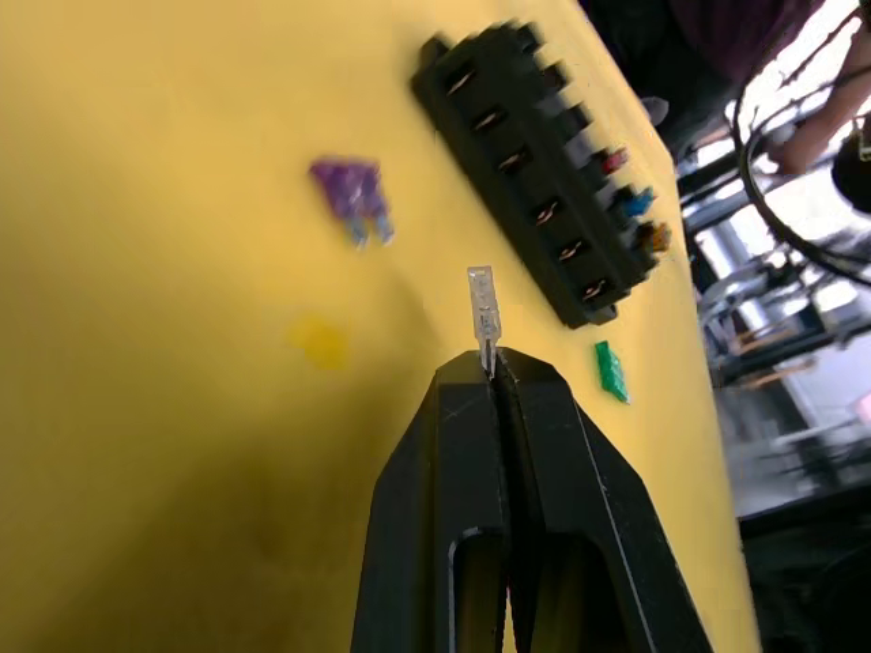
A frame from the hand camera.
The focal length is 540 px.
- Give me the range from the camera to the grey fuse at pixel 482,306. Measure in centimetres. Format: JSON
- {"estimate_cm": 10.2}
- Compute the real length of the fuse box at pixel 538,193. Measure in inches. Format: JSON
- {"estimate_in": 3.5}
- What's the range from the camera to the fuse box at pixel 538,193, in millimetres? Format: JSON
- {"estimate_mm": 162}
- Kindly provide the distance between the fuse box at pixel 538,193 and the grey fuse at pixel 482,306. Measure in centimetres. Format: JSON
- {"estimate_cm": 7.3}
